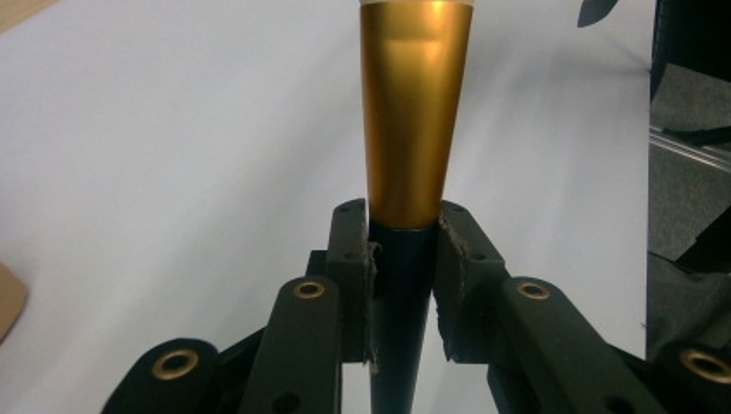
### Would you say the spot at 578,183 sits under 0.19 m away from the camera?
Nope.

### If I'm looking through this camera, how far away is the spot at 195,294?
20.2 cm.

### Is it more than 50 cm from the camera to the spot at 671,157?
Yep.

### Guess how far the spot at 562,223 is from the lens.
24.8 cm.

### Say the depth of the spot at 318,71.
30.6 cm.

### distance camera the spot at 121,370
18.0 cm.

